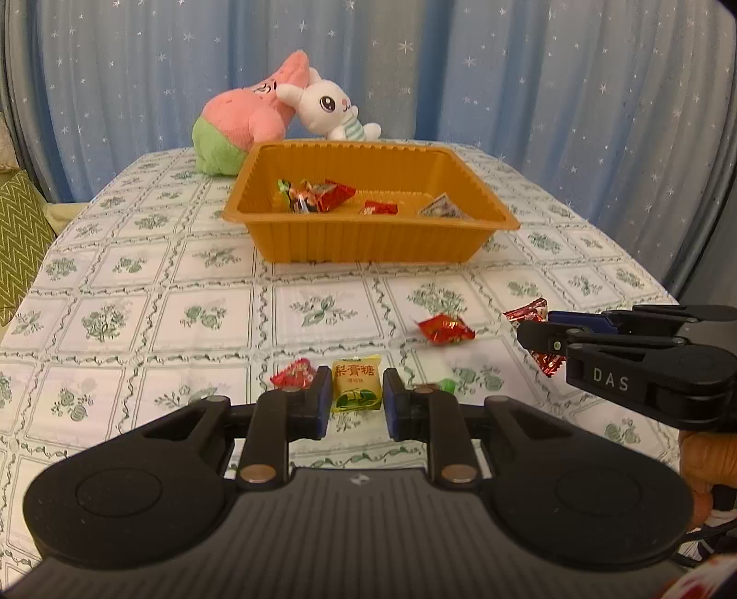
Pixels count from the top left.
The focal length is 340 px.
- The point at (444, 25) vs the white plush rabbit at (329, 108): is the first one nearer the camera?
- No
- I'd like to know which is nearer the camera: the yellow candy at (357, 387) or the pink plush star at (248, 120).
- Should be the yellow candy.
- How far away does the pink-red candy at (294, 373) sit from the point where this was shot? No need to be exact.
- Roughly 21 centimeters.
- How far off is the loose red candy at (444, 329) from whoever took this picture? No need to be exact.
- It's 24 centimeters away.
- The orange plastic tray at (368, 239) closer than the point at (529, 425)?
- No
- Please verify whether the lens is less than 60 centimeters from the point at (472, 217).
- Yes
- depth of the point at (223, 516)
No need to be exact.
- About 5 centimeters.
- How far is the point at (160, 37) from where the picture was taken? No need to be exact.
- Looks like 59 centimeters.
